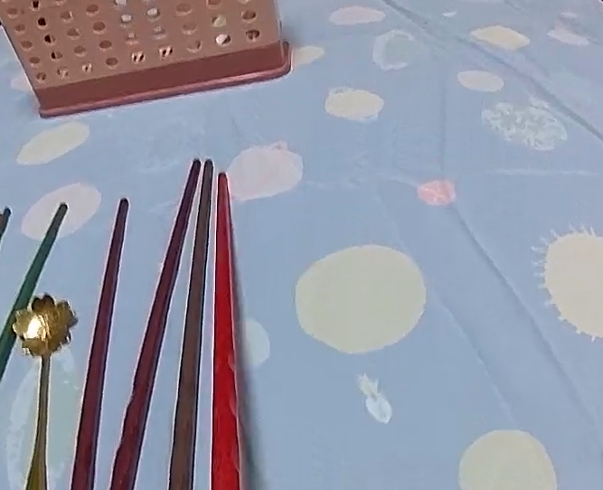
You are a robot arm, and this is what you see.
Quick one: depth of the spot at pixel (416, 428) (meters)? Roughly 0.176 m
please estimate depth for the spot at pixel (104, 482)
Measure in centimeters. Roughly 17.0 cm
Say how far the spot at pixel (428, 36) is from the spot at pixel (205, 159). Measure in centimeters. Roughly 20.7 cm
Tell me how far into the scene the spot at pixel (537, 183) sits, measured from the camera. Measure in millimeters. Roughly 262 mm
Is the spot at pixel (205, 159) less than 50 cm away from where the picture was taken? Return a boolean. True
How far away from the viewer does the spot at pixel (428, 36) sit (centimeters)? Roughly 39.5 cm
